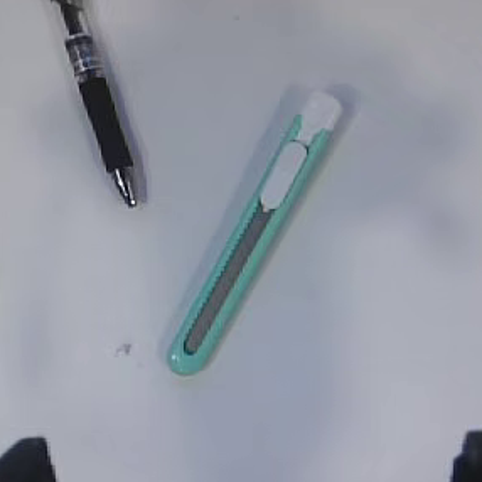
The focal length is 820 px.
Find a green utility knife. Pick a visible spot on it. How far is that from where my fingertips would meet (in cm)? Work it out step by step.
Where the fingertips would meet: pixel (248, 458), depth ≈ 12.1 cm
Green utility knife: pixel (304, 147), depth ≈ 32.6 cm
Forward = object depth - fingertip depth = 32.6 - 12.1 = 20.5 cm
Right of the fingertips ≈ 2.0 cm
Down from the fingertips ≈ -8.0 cm
Total distance = √(forward² + right² + down²) = √(20.5² + 2.0² + (-8.0)²) = 22.1 cm
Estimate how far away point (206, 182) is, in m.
0.34
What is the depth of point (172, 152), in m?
0.34
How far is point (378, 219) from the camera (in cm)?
33.4
